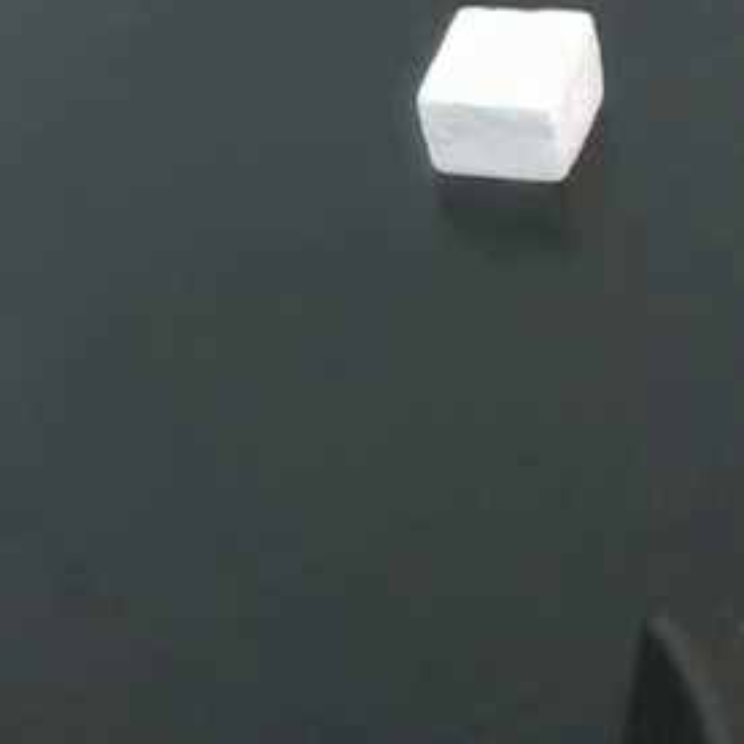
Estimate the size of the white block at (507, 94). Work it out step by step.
True size ≈ 4.7 cm
Endpoints: (419, 92), (602, 98)
Size in pixels = sqrt((602 - 419)^2 + (98 - 92)^2) = 183 px
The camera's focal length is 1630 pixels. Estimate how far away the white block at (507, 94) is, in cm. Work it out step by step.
Distance = focal length * true size / size in pixels = 1630 * 4.7 / 183 = 41.9 cm
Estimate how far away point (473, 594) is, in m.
0.33
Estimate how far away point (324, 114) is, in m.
0.45
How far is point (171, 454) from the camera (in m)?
0.38
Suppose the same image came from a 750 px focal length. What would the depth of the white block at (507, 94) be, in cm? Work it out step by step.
Distance = focal length * true size / size in pixels = 750 * 4.7 / 183 = 19.3 cm
